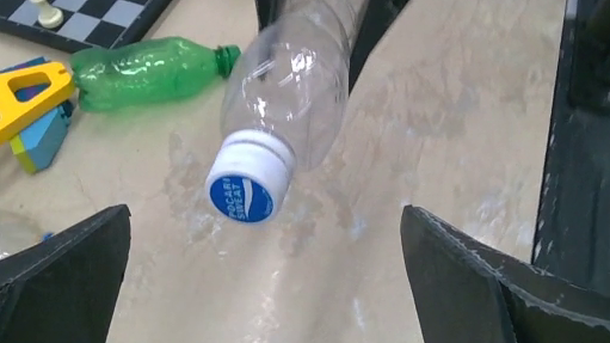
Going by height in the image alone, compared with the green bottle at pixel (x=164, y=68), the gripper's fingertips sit lower.
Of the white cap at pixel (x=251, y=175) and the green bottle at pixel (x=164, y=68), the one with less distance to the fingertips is the white cap.
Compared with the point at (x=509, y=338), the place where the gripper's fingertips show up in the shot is higher.
